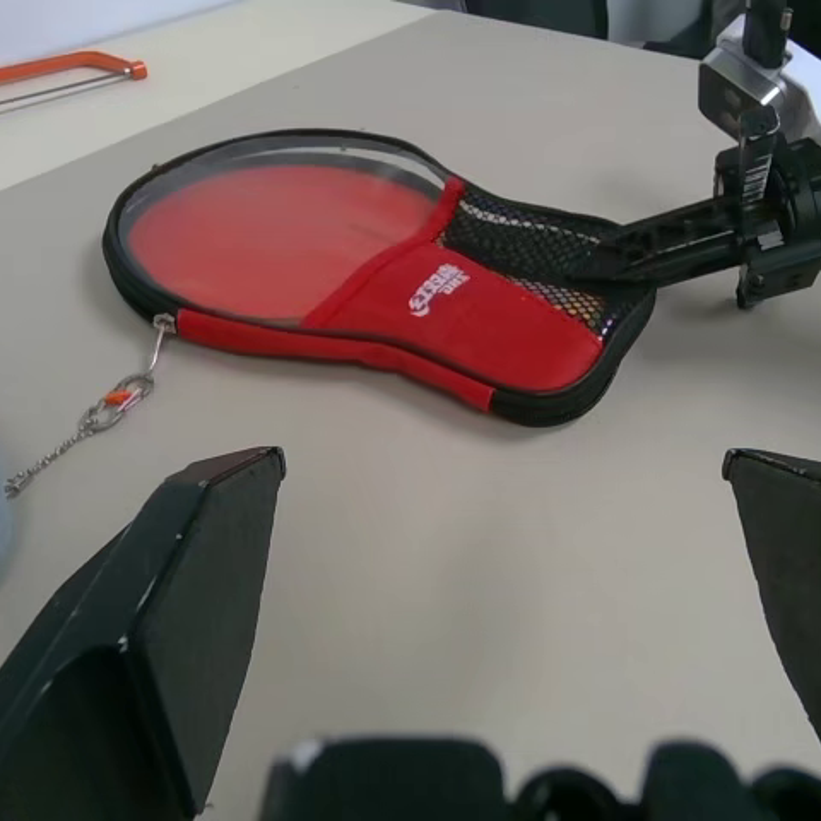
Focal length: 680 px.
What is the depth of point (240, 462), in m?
0.089
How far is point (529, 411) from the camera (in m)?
0.279
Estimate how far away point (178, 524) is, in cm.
7.0
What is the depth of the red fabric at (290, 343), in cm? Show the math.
Real size ≈ 14.3 cm
Edge pixels: (179, 317), (491, 390)
Size in pixels = sqrt((491 - 179)^2 + (390 - 317)^2) = 320 px
Depth = focal length * real size / size in pixels = 680 * 14.3 / 320 = 30.4 cm
